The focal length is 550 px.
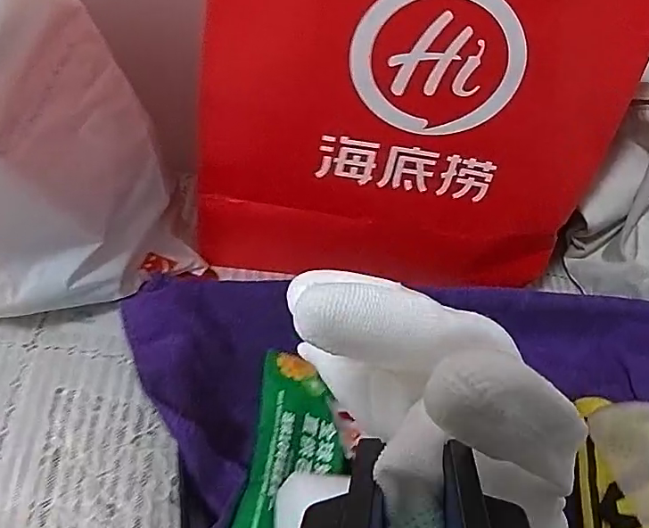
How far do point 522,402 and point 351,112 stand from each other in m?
0.185

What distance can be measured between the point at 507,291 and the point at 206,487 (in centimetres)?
20.3

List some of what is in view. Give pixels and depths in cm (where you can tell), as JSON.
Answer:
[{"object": "white glove", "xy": [421, 375]}, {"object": "green packet", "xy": [287, 465]}, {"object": "purple towel", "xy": [598, 339], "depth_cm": 32.8}]

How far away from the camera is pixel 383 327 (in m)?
0.135

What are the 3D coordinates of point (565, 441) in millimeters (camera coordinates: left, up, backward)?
(-62, -46, -126)

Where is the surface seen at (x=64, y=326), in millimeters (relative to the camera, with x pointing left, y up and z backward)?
(149, -32, -286)

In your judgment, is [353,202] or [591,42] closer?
[591,42]

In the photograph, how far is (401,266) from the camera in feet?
1.095

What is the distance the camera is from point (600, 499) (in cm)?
23.1

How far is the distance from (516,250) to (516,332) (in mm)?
52

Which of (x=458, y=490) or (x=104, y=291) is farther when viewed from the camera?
(x=104, y=291)

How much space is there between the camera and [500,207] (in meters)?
0.305

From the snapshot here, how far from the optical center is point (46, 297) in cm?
26.3

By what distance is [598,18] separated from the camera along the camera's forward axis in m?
0.227

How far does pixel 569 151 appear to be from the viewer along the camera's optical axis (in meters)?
0.280

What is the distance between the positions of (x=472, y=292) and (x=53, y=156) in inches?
9.17

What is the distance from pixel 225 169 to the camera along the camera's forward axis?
29.6cm

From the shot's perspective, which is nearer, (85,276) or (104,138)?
(104,138)
